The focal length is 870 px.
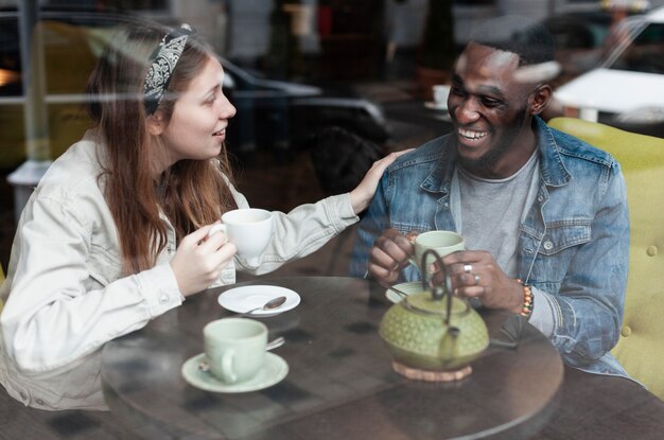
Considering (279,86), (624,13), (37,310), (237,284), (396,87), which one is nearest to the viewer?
(37,310)

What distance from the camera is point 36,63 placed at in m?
3.58

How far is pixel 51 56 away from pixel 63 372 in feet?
7.14

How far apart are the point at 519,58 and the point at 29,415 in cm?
139

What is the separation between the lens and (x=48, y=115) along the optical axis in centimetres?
339

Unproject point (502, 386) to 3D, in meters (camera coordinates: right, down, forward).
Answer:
(0.28, 0.28, 1.44)

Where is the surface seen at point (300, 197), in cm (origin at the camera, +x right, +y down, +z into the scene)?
(-9, -7, 258)

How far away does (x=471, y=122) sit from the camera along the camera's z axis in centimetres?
202

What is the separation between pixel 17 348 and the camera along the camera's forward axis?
63.9 inches

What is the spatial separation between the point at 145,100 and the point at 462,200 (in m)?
0.77

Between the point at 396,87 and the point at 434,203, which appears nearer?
the point at 434,203

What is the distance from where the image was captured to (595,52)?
2.70 metres

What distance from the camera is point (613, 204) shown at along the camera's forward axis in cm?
202

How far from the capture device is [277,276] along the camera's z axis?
2.10 meters

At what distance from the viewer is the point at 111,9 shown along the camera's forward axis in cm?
357

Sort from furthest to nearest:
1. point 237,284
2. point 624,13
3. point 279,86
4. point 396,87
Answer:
point 279,86
point 396,87
point 624,13
point 237,284

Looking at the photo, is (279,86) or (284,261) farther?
(279,86)

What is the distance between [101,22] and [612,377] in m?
2.47

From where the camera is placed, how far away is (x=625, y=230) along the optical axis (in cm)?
205

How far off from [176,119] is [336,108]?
199 cm

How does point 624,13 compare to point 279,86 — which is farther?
point 279,86

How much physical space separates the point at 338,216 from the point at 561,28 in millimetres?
924

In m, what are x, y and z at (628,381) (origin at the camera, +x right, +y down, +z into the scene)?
(0.68, 0.37, 1.98)
